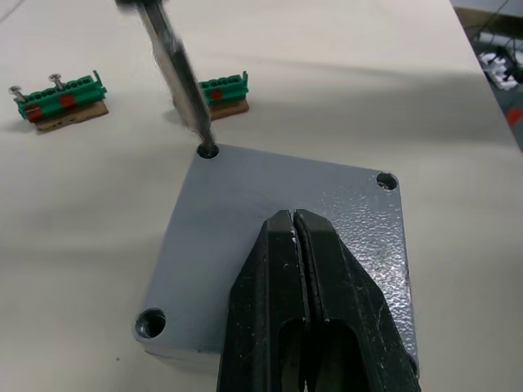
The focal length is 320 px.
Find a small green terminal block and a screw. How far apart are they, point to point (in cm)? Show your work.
Small green terminal block: at (224, 90), depth ≈ 19.4 cm
Screw: at (55, 77), depth ≈ 18.3 cm
Offset in the image plane ≈ 9.6 cm
Depth offset = 19.4 - 18.3 = 1.1 cm
Distance = √(offset in the image plane² + depth offset²) = √(9.6² + 1.1²) = 9.7 cm
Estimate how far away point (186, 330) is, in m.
0.08
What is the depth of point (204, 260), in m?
0.09
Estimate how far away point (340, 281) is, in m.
0.07
